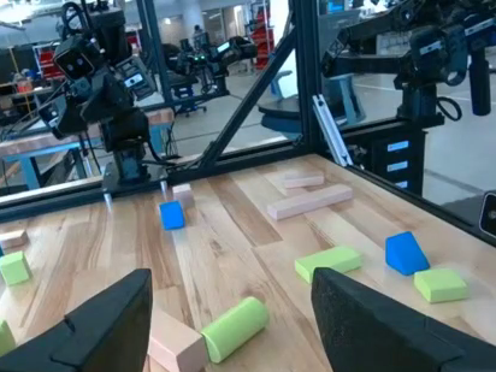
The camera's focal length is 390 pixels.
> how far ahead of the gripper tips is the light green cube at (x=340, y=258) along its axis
The approach-axis offset between the TCP and the light green cube at (x=340, y=258) is 10.5 inches.
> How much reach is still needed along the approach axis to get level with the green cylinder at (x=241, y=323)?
Depth-wise, along the approach, the green cylinder at (x=241, y=323) lies in front of the fingers by 7.0 inches.
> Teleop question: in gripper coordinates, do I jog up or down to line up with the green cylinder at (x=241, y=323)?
For pointing at the green cylinder at (x=241, y=323), the required vertical shift in the end effector's frame is down.
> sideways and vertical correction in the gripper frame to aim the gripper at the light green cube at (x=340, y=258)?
Aligning the claw with the light green cube at (x=340, y=258) in the tool frame takes 5.1 inches to the right and 4.7 inches down.
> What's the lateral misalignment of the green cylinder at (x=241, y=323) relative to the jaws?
For the fingers to line up with the green cylinder at (x=241, y=323), the hand should shift 0.9 inches to the right.
